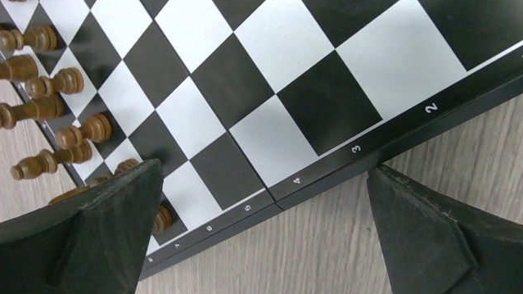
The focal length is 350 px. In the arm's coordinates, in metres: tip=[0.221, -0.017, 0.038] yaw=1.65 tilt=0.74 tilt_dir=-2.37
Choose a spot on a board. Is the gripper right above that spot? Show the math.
Board: pixel (281, 51)
Where the gripper would land: (282, 155)
Gap right in the picture ≈ 0.000 m
Gap up in the picture ≈ 0.047 m
Picture right, in the arm's axes = (cos(yaw), sin(yaw)) = (cos(1.65), sin(1.65)) = (-0.079, 0.997)
Picture up, in the arm's axes = (-sin(yaw), cos(yaw)) = (-0.997, -0.079)
Move = gap right × picture right + gap up × picture up = 0.000 × (-0.079, 0.997) + 0.047 × (-0.997, -0.079) = (-0.047, -0.004) m
Target = tip + move = (0.221, -0.017) + (-0.047, -0.004) = (0.174, -0.021) m
Distance to move = √((-0.047)² + (-0.004)²) = 0.047 m
Lined up (within 0.02 m)? 0.047 ≥ 0.02, so no
